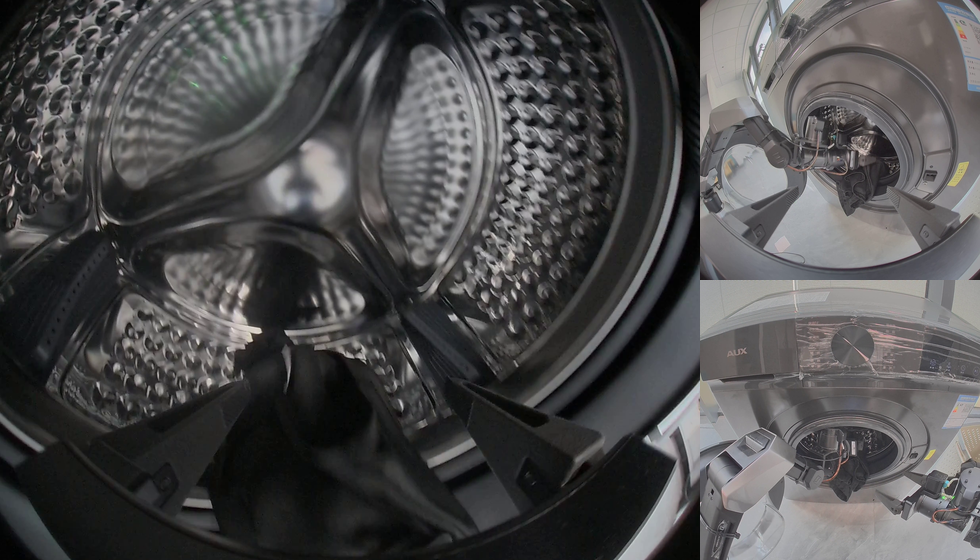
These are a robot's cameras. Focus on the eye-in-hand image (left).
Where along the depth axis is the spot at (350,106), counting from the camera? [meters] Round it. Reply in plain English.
In this image, the depth of the spot at (350,106) is roughly 0.15 m.
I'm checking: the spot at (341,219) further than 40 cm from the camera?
no
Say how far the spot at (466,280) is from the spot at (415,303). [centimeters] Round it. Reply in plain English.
The spot at (466,280) and the spot at (415,303) are 8 cm apart.
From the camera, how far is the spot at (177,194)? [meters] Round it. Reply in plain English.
The spot at (177,194) is at a depth of 0.16 m.
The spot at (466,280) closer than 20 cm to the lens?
no
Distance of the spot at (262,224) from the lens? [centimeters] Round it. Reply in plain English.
The z-distance from the camera to the spot at (262,224) is 20 cm.
